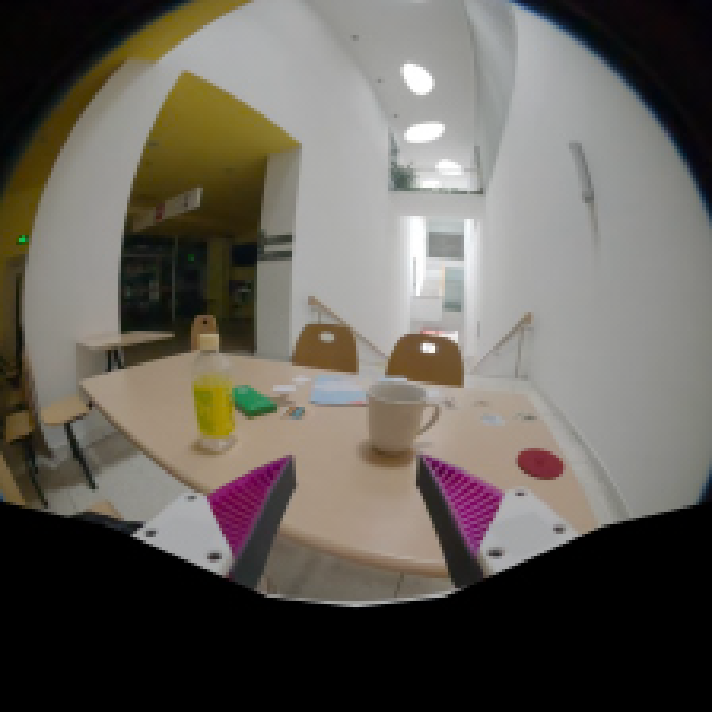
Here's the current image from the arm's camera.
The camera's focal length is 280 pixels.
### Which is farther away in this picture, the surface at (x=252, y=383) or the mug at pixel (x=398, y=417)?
The surface at (x=252, y=383)

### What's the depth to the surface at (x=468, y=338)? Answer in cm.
Approx. 792.7 centimetres

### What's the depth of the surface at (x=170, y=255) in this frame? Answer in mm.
Approx. 7207 millimetres

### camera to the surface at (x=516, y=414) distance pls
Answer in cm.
Approx. 55.2 centimetres

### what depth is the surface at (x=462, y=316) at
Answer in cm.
Approx. 842.7 centimetres

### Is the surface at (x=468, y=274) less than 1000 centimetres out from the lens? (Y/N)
Y

